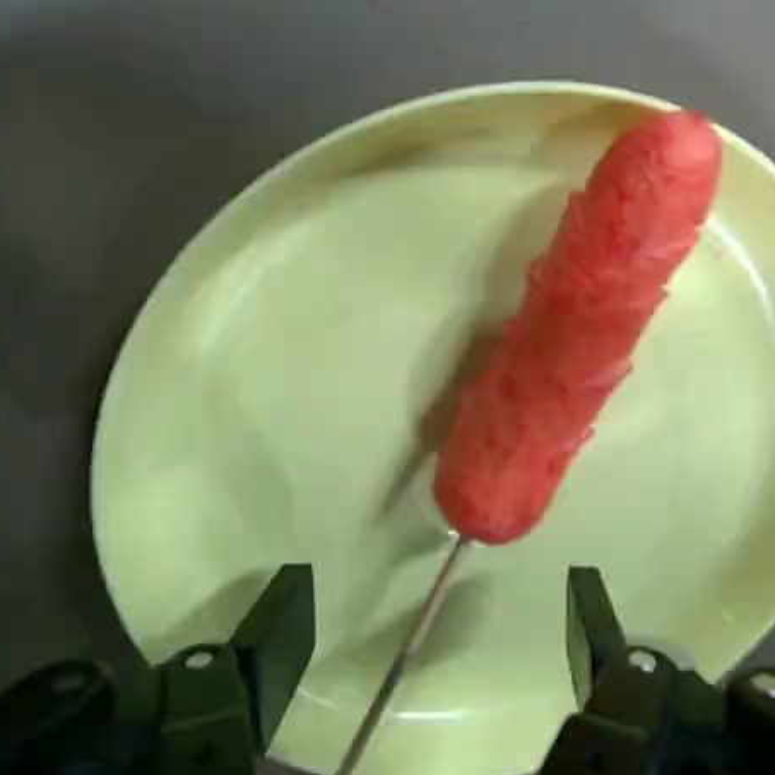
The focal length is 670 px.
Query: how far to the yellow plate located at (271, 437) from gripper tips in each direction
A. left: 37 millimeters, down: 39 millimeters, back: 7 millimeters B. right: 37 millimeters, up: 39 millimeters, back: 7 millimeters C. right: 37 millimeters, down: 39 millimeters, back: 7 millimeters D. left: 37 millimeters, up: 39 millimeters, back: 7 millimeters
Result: D
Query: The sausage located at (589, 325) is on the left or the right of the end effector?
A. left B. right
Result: B
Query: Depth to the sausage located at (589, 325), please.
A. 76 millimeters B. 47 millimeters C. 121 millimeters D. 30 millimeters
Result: C
